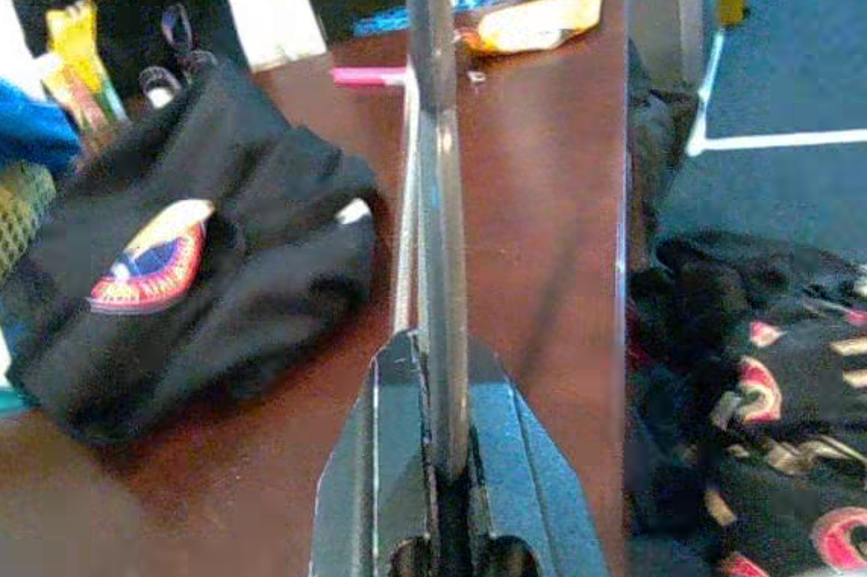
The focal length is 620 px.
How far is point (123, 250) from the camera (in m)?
0.29
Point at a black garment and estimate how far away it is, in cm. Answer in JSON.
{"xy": [282, 271], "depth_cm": 27.0}
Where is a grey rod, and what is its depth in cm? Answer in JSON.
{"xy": [437, 41], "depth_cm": 6.2}
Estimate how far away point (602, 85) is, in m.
0.41
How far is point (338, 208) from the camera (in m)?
0.32
